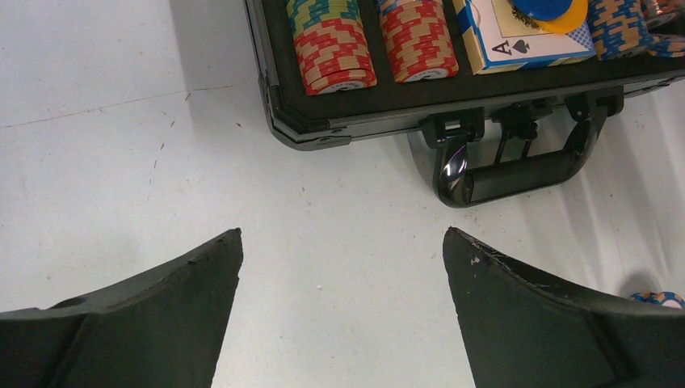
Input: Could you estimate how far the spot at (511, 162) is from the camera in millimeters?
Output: 246 millimetres
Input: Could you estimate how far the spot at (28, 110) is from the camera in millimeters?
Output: 191 millimetres
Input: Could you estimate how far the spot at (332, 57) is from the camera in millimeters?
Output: 170 millimetres
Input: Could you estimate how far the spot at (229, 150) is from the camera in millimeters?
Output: 217 millimetres
